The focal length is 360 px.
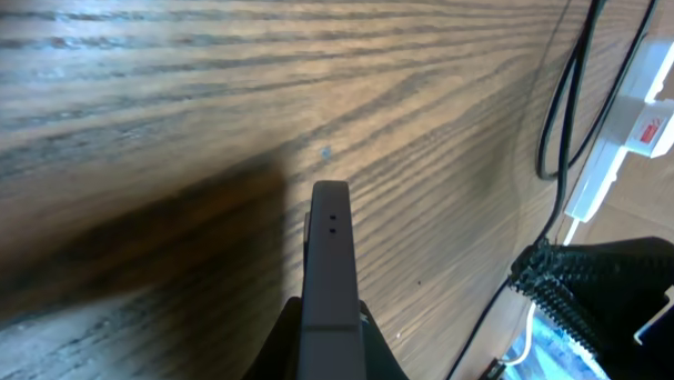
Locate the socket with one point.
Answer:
(606,170)

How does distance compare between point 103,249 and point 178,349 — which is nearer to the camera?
point 103,249

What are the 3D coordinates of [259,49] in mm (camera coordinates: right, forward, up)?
(-17, 77, 30)

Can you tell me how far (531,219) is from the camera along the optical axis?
0.33 metres

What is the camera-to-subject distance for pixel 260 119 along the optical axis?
8.5 centimetres

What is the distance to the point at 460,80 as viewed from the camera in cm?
14.1

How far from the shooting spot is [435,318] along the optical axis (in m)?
0.25

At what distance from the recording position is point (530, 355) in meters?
1.09

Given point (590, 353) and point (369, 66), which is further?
point (590, 353)

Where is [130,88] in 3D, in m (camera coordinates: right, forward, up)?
(-0.037, 0.063, 0.018)

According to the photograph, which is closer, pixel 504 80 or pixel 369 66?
pixel 369 66

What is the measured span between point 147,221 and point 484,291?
1.033ft

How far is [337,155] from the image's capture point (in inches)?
4.28

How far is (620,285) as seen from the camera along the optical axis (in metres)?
0.16

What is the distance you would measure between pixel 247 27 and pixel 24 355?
78 mm

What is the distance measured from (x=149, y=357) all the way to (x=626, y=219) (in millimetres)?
936

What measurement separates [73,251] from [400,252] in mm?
128

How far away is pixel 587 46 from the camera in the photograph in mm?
214
